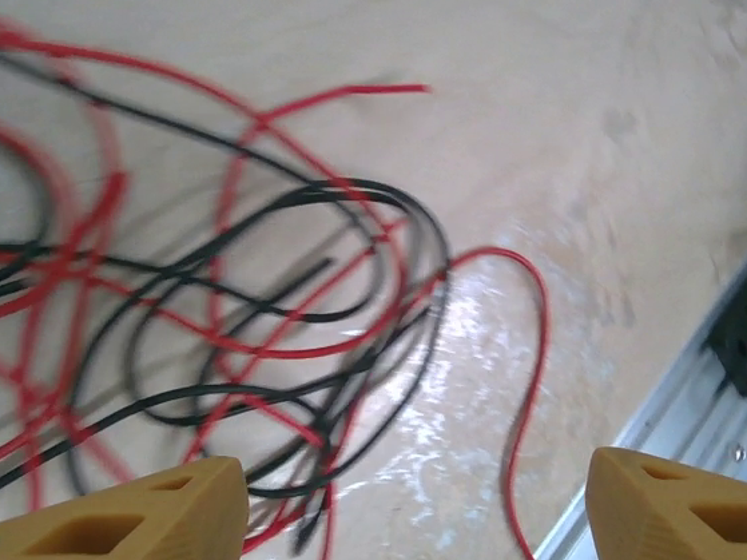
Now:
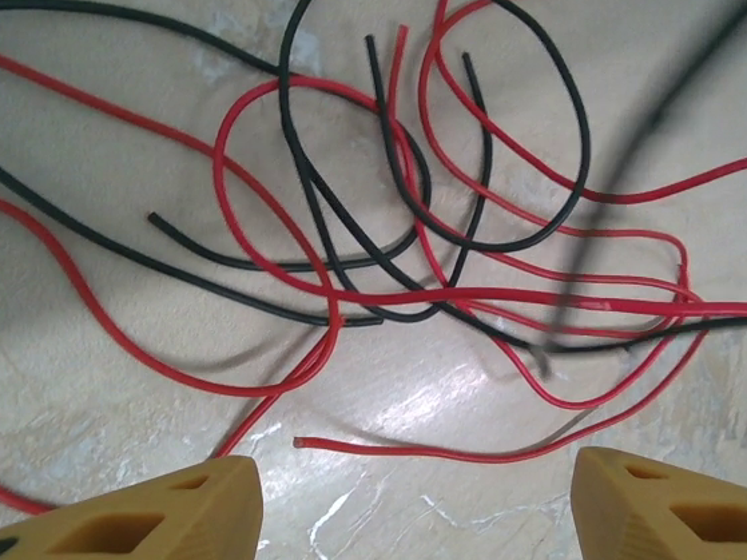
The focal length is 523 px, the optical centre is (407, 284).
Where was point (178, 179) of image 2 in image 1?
out of view
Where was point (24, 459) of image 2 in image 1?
out of view
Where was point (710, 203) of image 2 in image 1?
[489, 78]
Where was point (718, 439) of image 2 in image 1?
[591, 329]
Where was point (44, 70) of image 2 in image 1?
out of view
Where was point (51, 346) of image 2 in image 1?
out of view
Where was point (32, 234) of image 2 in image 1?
out of view
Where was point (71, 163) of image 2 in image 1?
out of view
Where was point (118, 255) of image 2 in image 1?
out of view
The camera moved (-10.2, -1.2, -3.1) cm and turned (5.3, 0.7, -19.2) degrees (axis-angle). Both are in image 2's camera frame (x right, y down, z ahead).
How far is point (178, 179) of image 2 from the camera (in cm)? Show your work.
Same point in image 1: out of view, so can't triangulate
Estimated depth ≈ 16.2 cm
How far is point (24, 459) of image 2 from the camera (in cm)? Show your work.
Same point in image 1: out of view, so can't triangulate
Estimated depth ≈ 14.9 cm
